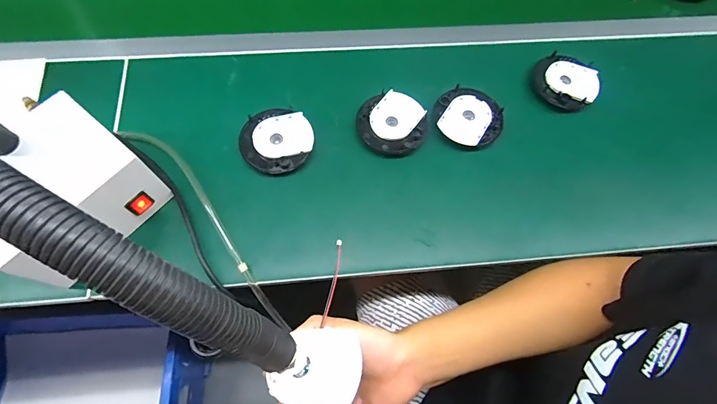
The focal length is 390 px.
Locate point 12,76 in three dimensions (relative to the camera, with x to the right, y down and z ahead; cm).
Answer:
(-47.9, -17.3, 53.5)

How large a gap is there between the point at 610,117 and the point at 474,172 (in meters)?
0.223

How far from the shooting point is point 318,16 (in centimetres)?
74.2

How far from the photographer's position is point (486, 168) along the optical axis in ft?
1.785

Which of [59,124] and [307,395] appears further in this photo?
[59,124]

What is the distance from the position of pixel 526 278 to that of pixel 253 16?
675 mm

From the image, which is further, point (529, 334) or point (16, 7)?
point (16, 7)

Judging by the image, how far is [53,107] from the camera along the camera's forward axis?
41.7 centimetres

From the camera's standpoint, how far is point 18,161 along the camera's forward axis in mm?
394

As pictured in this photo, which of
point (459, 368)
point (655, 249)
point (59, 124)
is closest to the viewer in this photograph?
point (459, 368)

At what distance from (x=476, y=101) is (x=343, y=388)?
0.415 m

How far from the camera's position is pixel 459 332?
36.3 cm

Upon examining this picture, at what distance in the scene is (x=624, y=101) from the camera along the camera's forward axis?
0.573m

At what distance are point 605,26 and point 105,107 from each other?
779 millimetres

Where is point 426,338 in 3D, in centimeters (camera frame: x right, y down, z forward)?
(6.2, 12.4, 35.1)

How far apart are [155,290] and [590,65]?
649 mm

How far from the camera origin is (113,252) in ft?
0.622

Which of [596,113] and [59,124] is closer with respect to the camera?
[59,124]

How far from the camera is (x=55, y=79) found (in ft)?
1.793

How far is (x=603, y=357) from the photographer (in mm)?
304

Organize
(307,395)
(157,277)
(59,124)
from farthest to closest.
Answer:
(59,124), (307,395), (157,277)

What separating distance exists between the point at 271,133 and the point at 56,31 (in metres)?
0.612

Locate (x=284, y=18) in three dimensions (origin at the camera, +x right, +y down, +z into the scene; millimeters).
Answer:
(-143, -355, 749)
